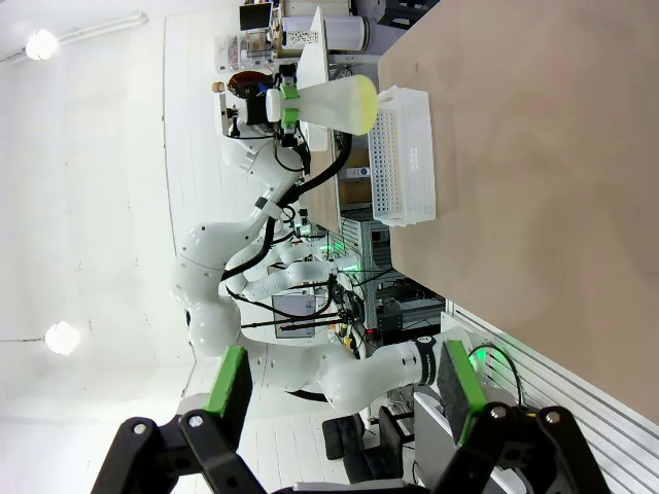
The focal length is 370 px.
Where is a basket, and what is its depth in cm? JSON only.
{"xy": [389, 144], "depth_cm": 89.9}
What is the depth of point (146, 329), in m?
4.495
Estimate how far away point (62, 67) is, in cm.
365.5
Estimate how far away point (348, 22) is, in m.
3.296
